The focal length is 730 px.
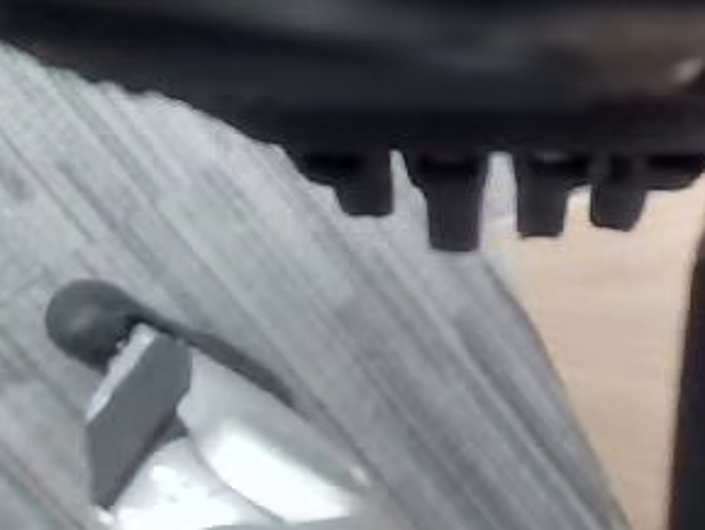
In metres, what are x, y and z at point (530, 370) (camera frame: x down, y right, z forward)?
(0.103, 0.169, 0.671)

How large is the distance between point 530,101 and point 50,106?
60.1cm

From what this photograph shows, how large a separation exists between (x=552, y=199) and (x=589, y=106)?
0.076 meters

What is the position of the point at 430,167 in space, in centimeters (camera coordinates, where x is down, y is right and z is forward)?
(-1.4, 1.2, 10.9)

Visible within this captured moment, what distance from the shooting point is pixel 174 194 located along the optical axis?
61.8 centimetres

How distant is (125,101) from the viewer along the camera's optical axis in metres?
0.616

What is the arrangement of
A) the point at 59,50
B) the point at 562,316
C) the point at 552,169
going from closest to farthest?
the point at 59,50 < the point at 552,169 < the point at 562,316

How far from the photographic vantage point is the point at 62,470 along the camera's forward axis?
0.592 m

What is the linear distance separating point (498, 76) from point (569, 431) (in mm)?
673

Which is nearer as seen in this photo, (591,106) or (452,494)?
(591,106)

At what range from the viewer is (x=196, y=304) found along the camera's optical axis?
617 mm

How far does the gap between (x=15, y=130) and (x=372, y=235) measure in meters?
0.275

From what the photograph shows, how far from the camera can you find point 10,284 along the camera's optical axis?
592mm

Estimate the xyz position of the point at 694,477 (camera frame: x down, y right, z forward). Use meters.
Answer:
(0.018, 0.029, 0.057)

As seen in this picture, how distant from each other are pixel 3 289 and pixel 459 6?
59.9 cm

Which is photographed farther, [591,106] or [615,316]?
[615,316]

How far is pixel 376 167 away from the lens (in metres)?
0.103

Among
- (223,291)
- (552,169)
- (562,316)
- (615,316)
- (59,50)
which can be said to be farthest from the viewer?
(223,291)

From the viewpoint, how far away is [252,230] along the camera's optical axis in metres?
0.629

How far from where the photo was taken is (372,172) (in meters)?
0.103

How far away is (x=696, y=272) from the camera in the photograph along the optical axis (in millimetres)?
61

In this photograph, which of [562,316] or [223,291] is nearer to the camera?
[562,316]

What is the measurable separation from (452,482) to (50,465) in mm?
321
